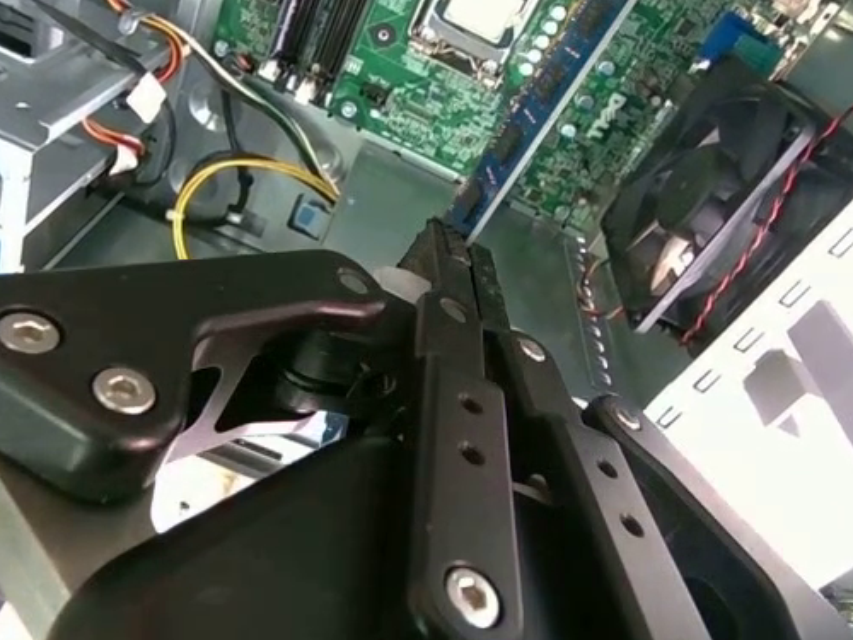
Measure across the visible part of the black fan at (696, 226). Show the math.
True size ≈ 9.5 cm
Edge pixels: (625, 305), (808, 105)
Size in pixels = √((808 - 625)² + (305 - 105)²) = 271 px
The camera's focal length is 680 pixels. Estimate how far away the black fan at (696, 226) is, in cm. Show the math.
Depth = focal length · true size / size in pixels = 680 · 9.5 / 271 = 23.8 cm
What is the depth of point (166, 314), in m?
0.089
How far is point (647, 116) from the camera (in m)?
0.347
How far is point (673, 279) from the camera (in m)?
0.254
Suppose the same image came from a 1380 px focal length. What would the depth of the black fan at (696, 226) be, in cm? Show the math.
Depth = focal length · true size / size in pixels = 1380 · 9.5 / 271 = 48.4 cm
